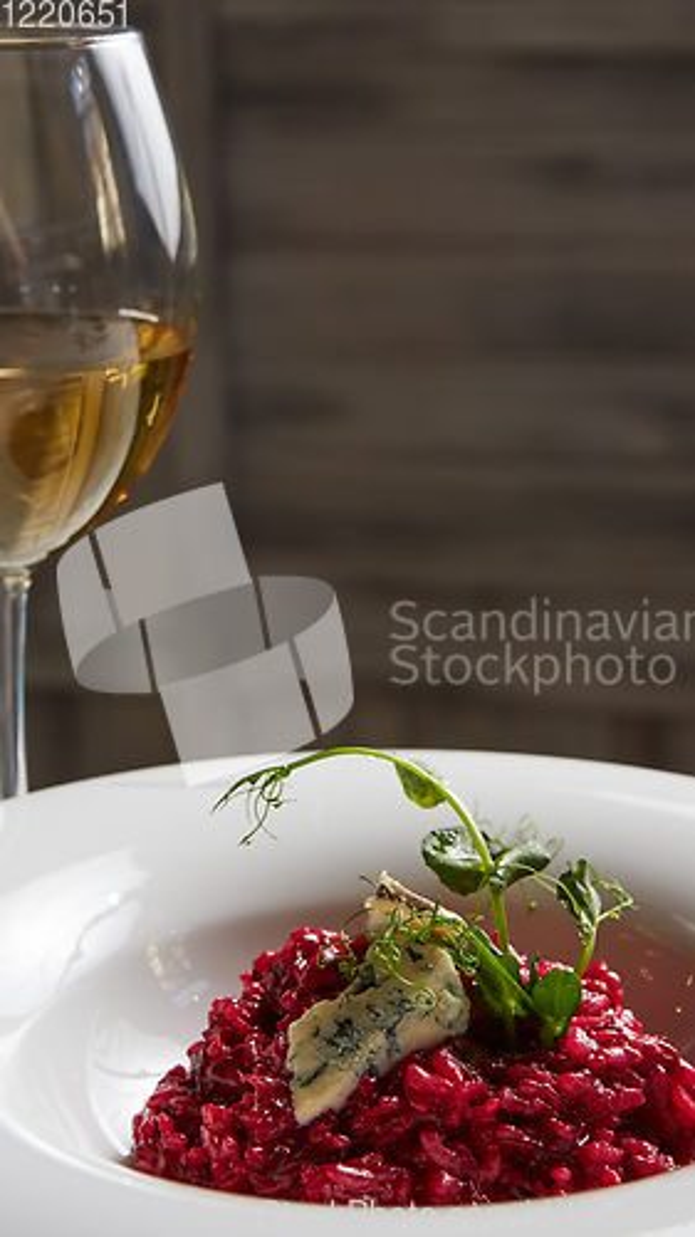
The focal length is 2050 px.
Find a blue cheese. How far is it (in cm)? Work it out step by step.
Location: (374, 1027)
Endpoints: (293, 1087), (453, 968)
Size in pixels = √((453 − 293)² + (1087 − 968)²) = 199 px
Actual size ≈ 4.1 cm
Depth = focal length × actual size / size in pixels = 2050 × 4.1 / 199 = 42.2 cm
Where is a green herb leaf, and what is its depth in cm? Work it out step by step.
Location: (557, 1003)
Endpoints: (547, 1045), (562, 971)
Size in pixels = √((562 − 547)² + (1045 − 971)²) = 76 px
Actual size ≈ 1.5 cm
Depth = focal length × actual size / size in pixels = 2050 × 1.5 / 76 = 40.5 cm
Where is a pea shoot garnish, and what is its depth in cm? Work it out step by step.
Location: (468, 877)
Endpoints: (265, 768), (582, 971)
Size in pixels = √((582 − 265)² + (971 − 768)²) = 376 px
Actual size ≈ 7.9 cm
Depth = focal length × actual size / size in pixels = 2050 × 7.9 / 376 = 43.1 cm
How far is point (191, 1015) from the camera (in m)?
0.495
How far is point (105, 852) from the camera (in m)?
0.516
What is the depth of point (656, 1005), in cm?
48.7
